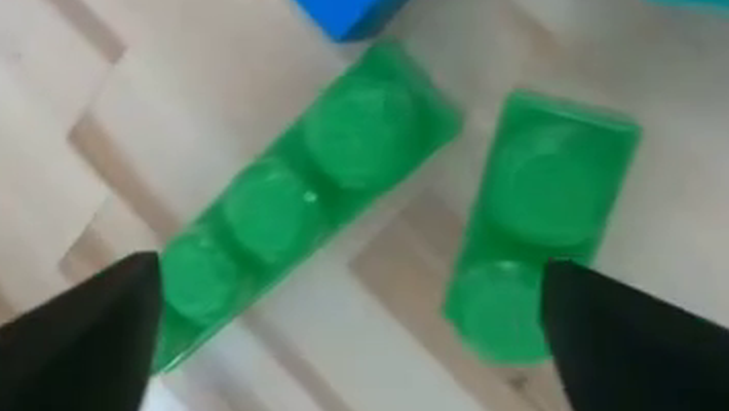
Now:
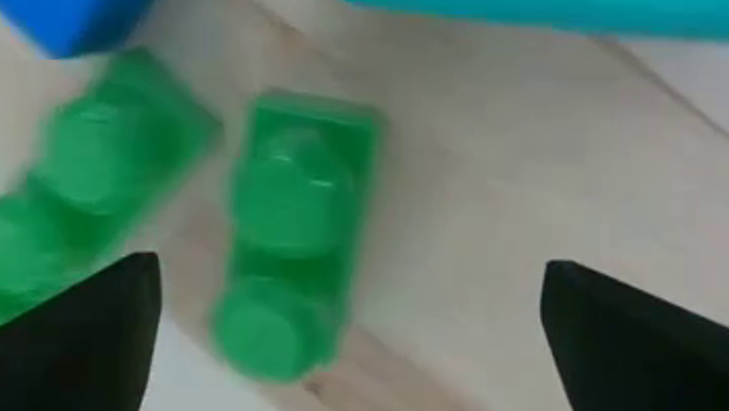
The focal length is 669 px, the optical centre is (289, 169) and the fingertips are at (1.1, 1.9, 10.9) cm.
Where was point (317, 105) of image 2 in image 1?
[571, 105]
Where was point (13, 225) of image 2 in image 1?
[273, 190]
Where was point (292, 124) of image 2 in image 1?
[549, 122]
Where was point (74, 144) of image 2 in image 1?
[338, 123]
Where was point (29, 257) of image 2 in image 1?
[281, 223]
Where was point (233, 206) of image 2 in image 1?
[478, 193]
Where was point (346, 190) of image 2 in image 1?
[600, 186]
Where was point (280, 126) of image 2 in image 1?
[537, 120]
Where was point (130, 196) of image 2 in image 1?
[386, 173]
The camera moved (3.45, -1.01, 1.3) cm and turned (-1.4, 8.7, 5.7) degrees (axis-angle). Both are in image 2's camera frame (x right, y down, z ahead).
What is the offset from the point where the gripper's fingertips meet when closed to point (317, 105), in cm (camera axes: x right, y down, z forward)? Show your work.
Match in image 1: (571, 105)
Lens distortion: small
Without the rotation = (571, 105) rotated by (1.4, -8.7, -5.7) degrees = (451, 70)
Parallax in x = 451 − 317 = 134 px
Pixels from centre = 451 − 289 = 162 px
Depth = (focal length × move right − pixels from centre × move ahead) ÷ parallax = (669 × 3.45 − 162 × 1.3) ÷ 134 = (2308.05 − 210.6) ÷ 134 = 2097.45 ÷ 134 = 15.7 cm
Right of the camera = (x − centre x) × depth ÷ focal length = (317 − 289) × 15.7 ÷ 669 = 0.7 cm
Down from the camera = (y − centre y) × depth ÷ focal length = (105 − 169) × 15.7 ÷ 669 = -1.5 cm
Offset = (right, down, depth) − fingertips = (0.7, -1.5, 15.7) − (1.1, 1.9, 10.9) = (-0.4, -3.4, 4.8) cm
If I closed now, would that point be between the fingertips? no
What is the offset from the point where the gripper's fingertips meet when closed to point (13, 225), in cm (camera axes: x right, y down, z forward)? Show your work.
Match in image 1: (273, 190)
Lens distortion: small
Without the rotation = (273, 190) rotated by (1.4, -8.7, -5.7) degrees = (172, 180)
Parallax in x = 172 − 13 = 159 px
Pixels from centre = 172 − 289 = -117 px
Depth = (focal length × move right − pixels from centre × move ahead) ÷ parallax = (669 × 3.45 − (-117) × 1.3) ÷ 159 = (2308.05 − (-152.1)) ÷ 159 = 2460.15 ÷ 159 = 15.5 cm
Right of the camera = (x − centre x) × depth ÷ focal length = (13 − 289) × 15.5 ÷ 669 = -6.4 cm
Down from the camera = (y − centre y) × depth ÷ focal length = (225 − 169) × 15.5 ÷ 669 = 1.3 cm
Offset = (right, down, depth) − fingertips = (-6.4, 1.3, 15.5) − (1.1, 1.9, 10.9) = (-7.5, -0.6, 4.6) cm
If I closed now, would that point be between the fingertips? no
